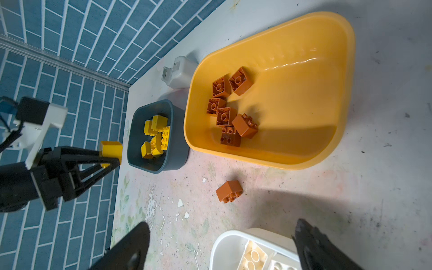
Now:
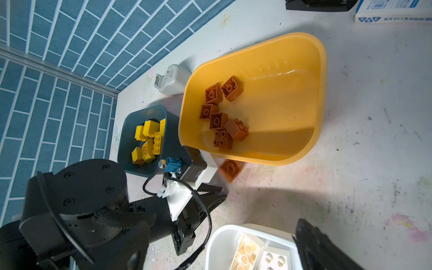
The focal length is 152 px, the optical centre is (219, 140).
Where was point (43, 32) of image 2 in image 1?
[56, 27]
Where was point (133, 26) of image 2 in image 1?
[140, 17]
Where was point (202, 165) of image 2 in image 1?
moved
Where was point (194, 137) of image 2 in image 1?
[201, 133]
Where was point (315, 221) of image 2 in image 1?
[331, 231]
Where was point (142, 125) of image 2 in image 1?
[150, 120]
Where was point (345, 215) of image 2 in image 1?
[369, 229]
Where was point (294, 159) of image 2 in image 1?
[309, 164]
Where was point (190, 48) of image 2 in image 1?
[198, 38]
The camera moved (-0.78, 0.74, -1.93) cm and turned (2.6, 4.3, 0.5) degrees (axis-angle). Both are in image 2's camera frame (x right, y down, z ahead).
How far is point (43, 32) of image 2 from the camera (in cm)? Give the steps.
In image 1: (56, 27)
Lens distortion: small, but non-square pixels can throw off triangulation
Depth: about 47.9 cm
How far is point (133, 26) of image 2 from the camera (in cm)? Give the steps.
In image 1: (140, 17)
Lens distortion: small, but non-square pixels can throw off triangulation
Depth: about 46.5 cm
